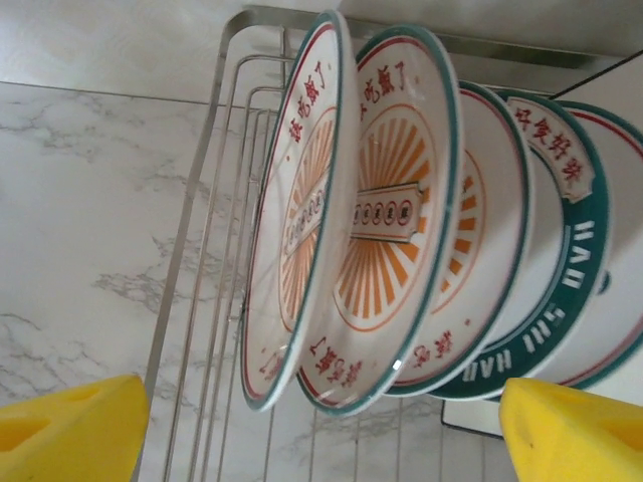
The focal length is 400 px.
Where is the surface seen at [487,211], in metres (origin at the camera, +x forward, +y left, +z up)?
(0.187, -0.079, 0.016)

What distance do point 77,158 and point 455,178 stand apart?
327 mm

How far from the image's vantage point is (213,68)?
0.309 metres

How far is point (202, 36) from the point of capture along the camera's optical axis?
0.276 meters

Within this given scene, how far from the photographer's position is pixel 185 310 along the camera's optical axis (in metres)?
0.307

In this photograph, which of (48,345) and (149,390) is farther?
(48,345)

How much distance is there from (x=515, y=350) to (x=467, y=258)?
5.0 cm

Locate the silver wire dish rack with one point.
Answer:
(188,211)

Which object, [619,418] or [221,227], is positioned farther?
[221,227]

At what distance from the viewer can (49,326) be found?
296mm

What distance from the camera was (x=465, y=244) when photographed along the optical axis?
0.199m

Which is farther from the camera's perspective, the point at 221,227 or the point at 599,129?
the point at 221,227

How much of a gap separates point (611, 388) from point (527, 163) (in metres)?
0.134

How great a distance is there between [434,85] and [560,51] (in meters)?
0.171

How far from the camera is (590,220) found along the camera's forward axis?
17.2cm

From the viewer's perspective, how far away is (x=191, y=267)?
31.6cm

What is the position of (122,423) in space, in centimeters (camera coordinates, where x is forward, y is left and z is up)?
(8.2, 4.2, -3.8)

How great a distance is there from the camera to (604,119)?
202mm
